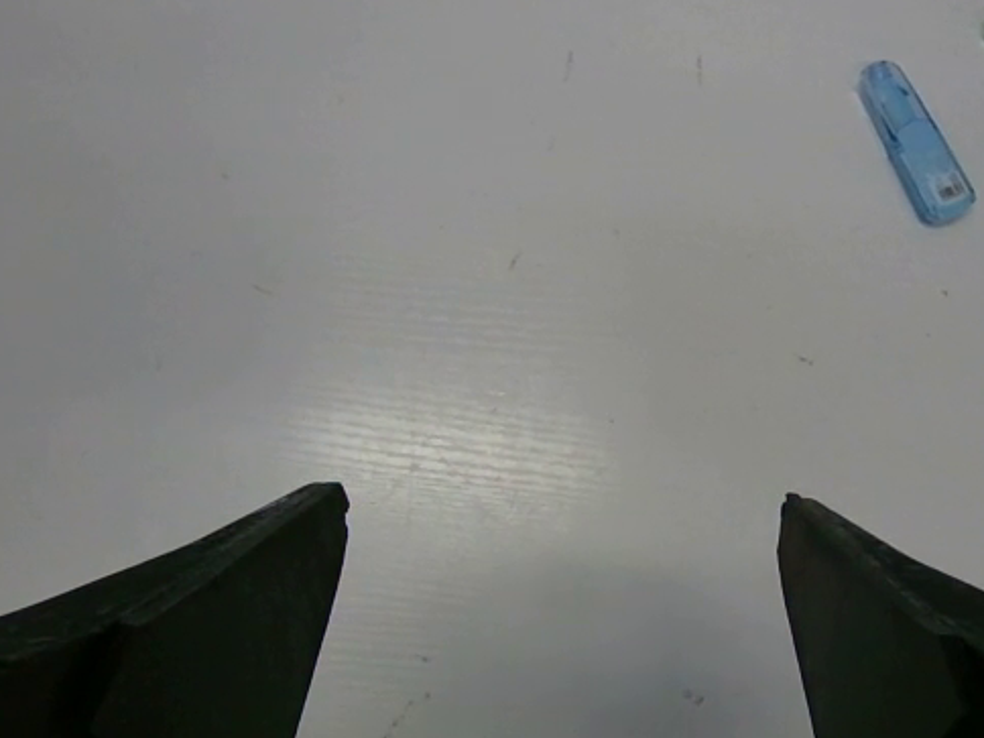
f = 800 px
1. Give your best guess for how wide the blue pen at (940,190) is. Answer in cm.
2.5 cm
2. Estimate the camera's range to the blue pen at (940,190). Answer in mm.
372 mm
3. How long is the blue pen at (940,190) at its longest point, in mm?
85 mm
